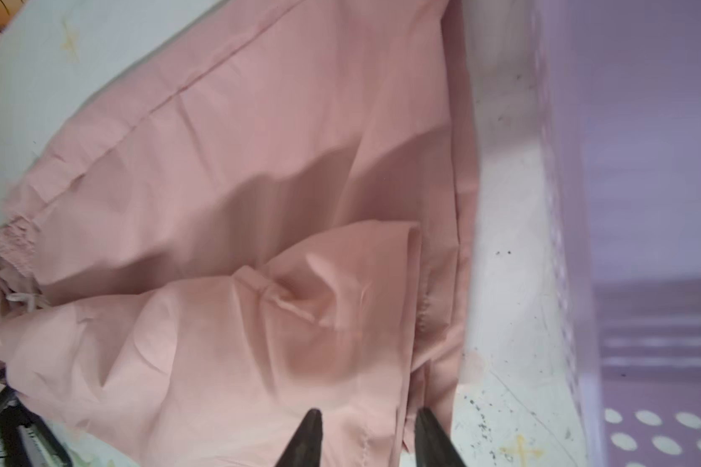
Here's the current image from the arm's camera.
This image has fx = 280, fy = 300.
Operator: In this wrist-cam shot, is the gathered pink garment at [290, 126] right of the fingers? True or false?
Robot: False.
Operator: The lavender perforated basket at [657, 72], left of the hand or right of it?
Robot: right
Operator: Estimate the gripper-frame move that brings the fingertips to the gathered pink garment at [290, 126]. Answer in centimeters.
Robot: left 4.8, then up 7.9, then forward 13.8
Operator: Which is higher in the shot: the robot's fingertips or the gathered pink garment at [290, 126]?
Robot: The gathered pink garment at [290, 126].
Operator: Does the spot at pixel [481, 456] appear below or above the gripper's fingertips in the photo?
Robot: Below.
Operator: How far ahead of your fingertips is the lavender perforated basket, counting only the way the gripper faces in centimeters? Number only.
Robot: 8.4
